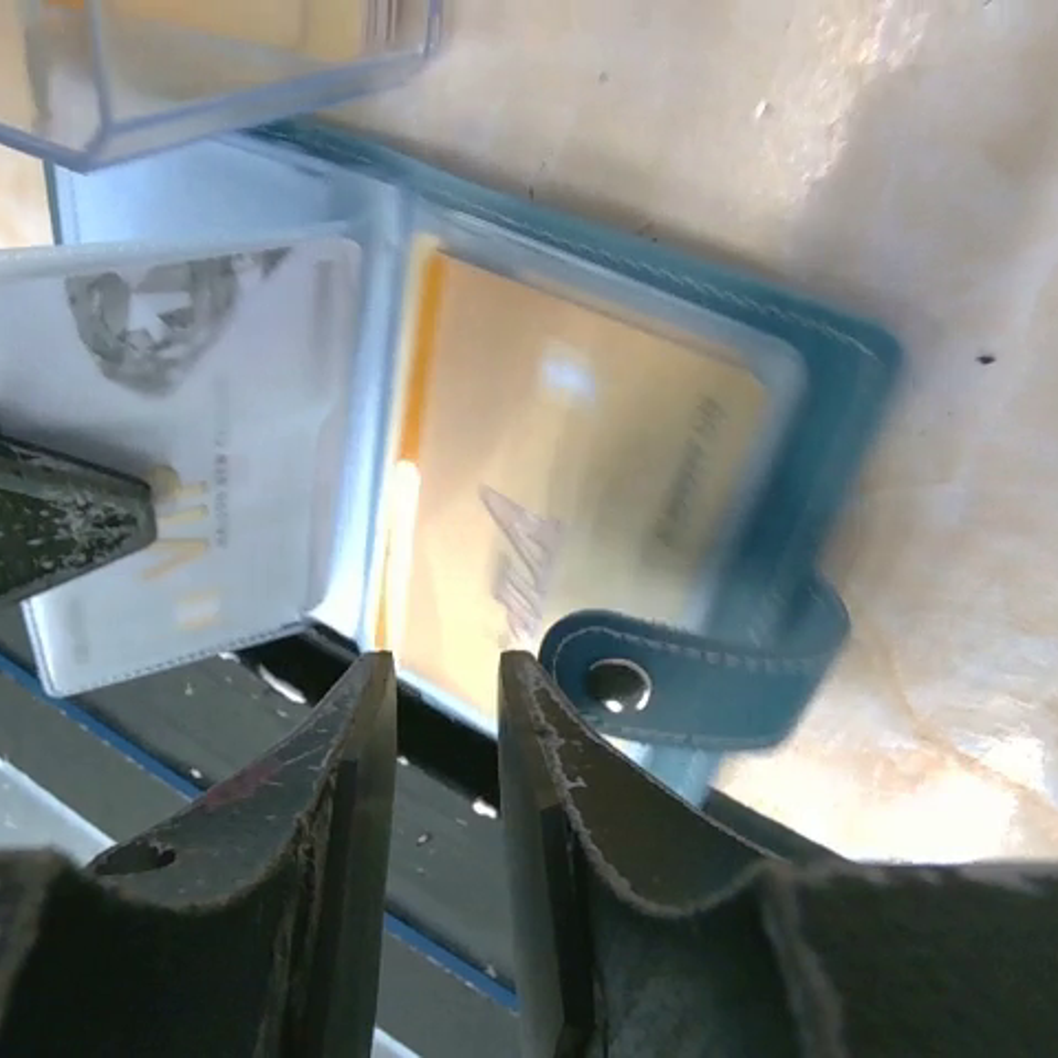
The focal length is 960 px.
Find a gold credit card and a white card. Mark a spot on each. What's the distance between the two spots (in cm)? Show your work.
Gold credit card: at (578, 430), depth ~ 15.4 cm
White card: at (157, 358), depth ~ 14.0 cm
Offset across the image ~ 6.4 cm
Depth offset = 15.4 - 14.0 = 1.4 cm
Total distance = sqrt(offset across the image**2 + depth offset**2) = sqrt(6.4**2 + 1.4**2) = 6.6 cm
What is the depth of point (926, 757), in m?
0.15
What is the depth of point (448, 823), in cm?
22.7
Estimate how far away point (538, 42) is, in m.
0.13
